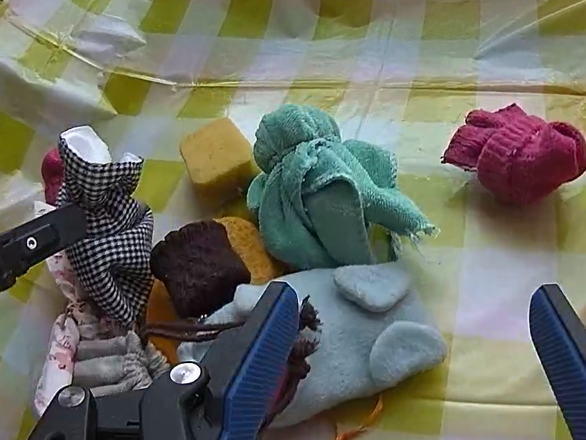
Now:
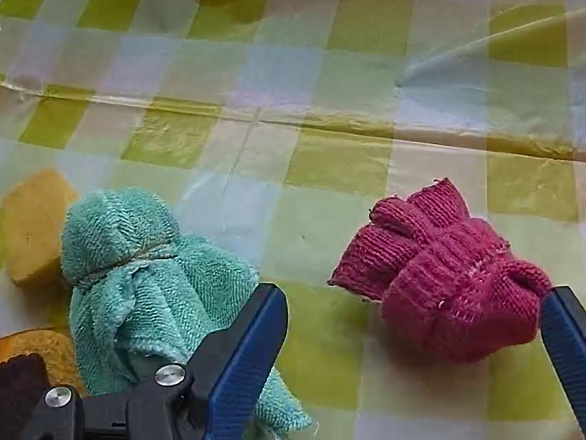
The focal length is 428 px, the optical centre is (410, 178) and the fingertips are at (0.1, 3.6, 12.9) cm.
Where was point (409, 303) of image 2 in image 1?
[495, 157]
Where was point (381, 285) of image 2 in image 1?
[475, 157]
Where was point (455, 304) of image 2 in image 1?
[523, 151]
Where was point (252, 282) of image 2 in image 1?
[392, 159]
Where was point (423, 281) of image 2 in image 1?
[502, 142]
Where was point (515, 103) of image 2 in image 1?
[561, 61]
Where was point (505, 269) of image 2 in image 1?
[554, 126]
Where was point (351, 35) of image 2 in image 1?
[438, 29]
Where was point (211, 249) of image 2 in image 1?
[362, 141]
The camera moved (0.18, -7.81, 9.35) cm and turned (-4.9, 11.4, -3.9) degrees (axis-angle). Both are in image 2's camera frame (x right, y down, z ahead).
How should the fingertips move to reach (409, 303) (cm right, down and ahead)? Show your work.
Match in image 1: (495, 157)
Lens distortion: small
With the camera's turn undone = (495, 157) rotated by (4.9, -11.4, 3.9) degrees = (412, 124)
Parallax in y = 124 - 303 = -179 px
Pixels from centre = 124 - 178 = -54 px
Depth = (focal length * move down - pixels from centre * move ahead) / parallax = (428 * (-7.81) - (-54) * 9.35) / (-179) = (-3342.68 - (-504.9)) / (-179) = -2837.78 / (-179) = 15.9 cm
Right of the camera ~ 0.0 cm
Down from the camera ~ 4.8 cm
From the fingertips = (right, down, depth) - fingertips = (0.0, 4.8, 15.9) - (0.1, 3.6, 12.9) = (-0.1, 1.2, 3.0) cm
Is that point where the fingertips would close? no
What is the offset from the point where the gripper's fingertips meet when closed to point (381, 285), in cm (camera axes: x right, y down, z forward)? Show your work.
Match in image 1: (475, 157)
Lens distortion: small
With the camera's turn undone = (475, 157) rotated by (4.9, -11.4, 3.9) degrees = (392, 122)
Parallax in y = 122 - 285 = -163 px
Pixels from centre = 122 - 178 = -56 px
Depth = (focal length * move down - pixels from centre * move ahead) / parallax = (428 * (-7.81) - (-56) * 9.35) / (-163) = (-3342.68 - (-523.6)) / (-163) = -2819.08 / (-163) = 17.3 cm
Right of the camera ~ -1.2 cm
Down from the camera ~ 4.5 cm
From the fingertips = (right, down, depth) - fingertips = (-1.2, 4.5, 17.3) - (0.1, 3.6, 12.9) = (-1.3, 0.9, 4.4) cm
Is that point where the fingertips would close? no
